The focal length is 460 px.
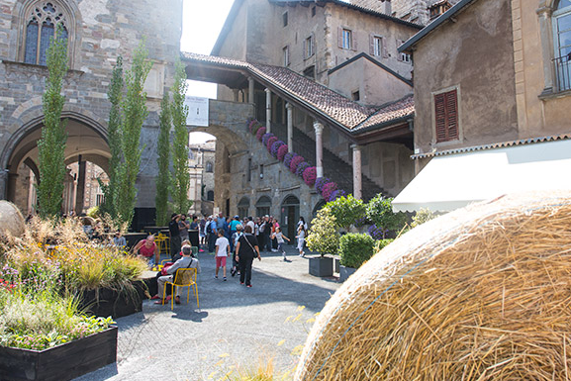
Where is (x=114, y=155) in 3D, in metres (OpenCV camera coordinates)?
(-6.67, -1.39, 18.50)

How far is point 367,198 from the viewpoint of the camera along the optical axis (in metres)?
16.9

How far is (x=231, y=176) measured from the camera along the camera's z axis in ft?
89.4

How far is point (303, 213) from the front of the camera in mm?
19063

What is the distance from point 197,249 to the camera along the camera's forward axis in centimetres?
1556

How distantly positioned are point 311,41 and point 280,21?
13.6 ft

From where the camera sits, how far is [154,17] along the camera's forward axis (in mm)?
20468

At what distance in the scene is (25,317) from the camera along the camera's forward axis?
4769 millimetres

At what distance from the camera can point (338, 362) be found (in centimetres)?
199

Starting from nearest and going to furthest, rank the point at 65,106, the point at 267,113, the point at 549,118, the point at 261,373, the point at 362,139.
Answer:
1. the point at 261,373
2. the point at 549,118
3. the point at 362,139
4. the point at 65,106
5. the point at 267,113

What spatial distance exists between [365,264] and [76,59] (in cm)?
1986

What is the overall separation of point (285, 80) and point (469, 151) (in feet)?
44.5

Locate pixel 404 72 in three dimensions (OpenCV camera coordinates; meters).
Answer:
(6.64, -6.58, 25.20)

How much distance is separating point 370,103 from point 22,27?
1459 centimetres

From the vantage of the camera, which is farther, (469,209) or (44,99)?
(44,99)

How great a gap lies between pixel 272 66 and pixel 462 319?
86.3 feet

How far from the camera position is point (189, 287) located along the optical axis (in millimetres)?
9095

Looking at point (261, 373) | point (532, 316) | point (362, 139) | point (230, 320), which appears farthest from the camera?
point (362, 139)

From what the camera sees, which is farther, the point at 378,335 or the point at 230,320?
the point at 230,320

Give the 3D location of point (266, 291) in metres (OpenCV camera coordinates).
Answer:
(-0.36, 1.97, 9.31)

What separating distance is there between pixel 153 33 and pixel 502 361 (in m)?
21.2

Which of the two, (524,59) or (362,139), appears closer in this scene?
(524,59)

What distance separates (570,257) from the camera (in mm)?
1799
